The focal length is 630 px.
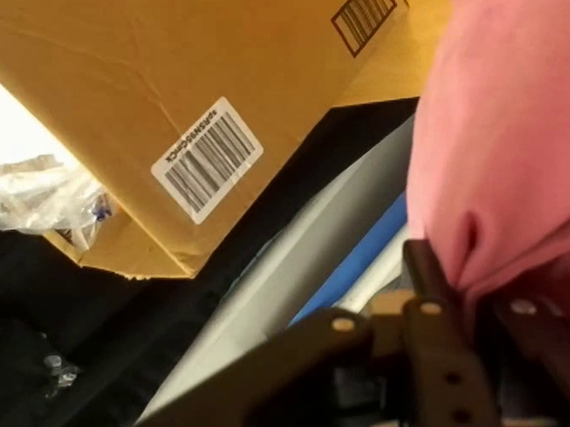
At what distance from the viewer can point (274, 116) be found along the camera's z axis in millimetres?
459

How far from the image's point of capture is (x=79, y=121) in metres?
0.376

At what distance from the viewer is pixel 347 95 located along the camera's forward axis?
2.267ft

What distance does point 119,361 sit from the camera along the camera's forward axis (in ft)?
2.584

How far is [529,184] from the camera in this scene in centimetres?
13.3

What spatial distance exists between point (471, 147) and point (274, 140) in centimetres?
32.5

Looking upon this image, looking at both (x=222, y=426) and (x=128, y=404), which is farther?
(x=128, y=404)

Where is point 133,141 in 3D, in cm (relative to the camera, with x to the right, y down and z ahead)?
(-9.3, -4.5, 39.4)

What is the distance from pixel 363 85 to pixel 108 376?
0.460 meters

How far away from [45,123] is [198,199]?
0.105 metres

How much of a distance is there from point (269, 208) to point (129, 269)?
1.302ft

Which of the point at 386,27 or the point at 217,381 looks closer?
the point at 217,381

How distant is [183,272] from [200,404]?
0.340 meters

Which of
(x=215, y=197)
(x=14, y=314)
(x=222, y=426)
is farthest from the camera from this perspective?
(x=14, y=314)

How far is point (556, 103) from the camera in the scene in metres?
0.132

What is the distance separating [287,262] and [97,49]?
2.939ft

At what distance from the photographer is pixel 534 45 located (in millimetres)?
136

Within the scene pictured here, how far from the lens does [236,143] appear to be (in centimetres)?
43.9

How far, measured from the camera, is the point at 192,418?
0.096 meters

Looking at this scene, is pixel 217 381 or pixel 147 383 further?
pixel 147 383

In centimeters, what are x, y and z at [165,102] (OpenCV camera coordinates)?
(-7.7, -7.2, 40.8)

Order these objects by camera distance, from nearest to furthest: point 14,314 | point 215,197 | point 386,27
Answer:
point 215,197 → point 386,27 → point 14,314

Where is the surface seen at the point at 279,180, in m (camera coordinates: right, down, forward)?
(-0.007, -0.047, 0.886)
